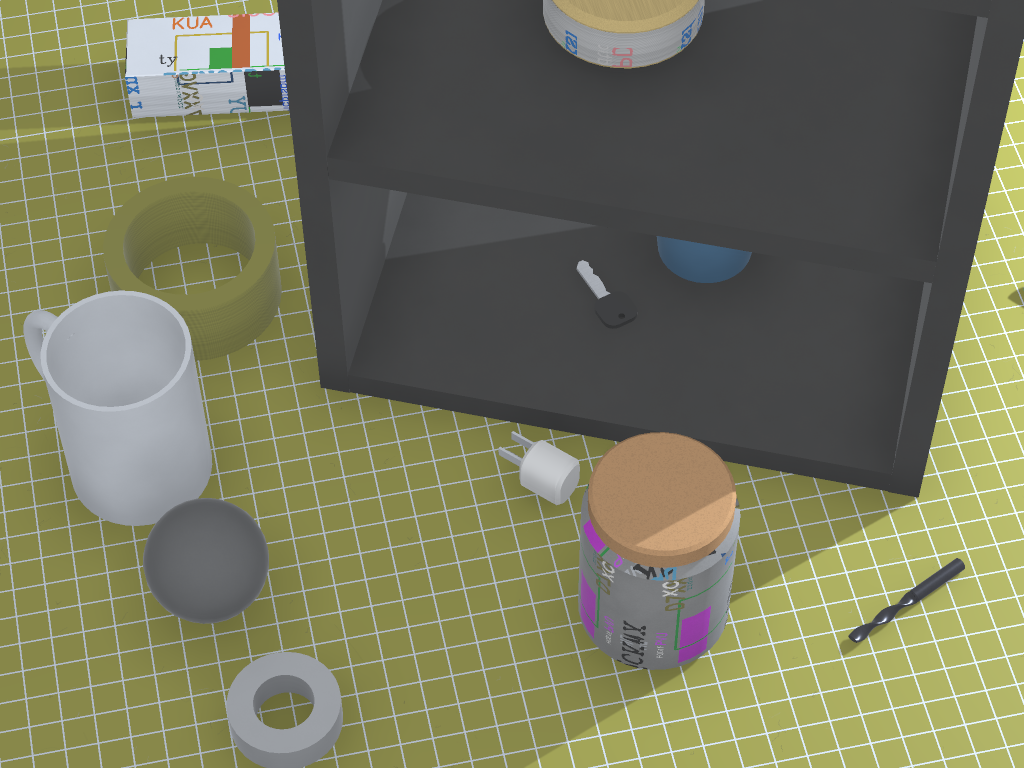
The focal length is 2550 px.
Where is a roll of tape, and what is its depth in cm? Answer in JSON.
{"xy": [271, 683], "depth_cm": 133.5}
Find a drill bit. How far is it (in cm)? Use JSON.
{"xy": [910, 598], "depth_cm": 137.3}
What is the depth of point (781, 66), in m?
1.328
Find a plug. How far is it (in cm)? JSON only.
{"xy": [545, 469], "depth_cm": 139.6}
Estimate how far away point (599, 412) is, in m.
1.431
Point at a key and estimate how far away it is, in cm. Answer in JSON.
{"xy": [607, 300], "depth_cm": 147.3}
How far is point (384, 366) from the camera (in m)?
1.450
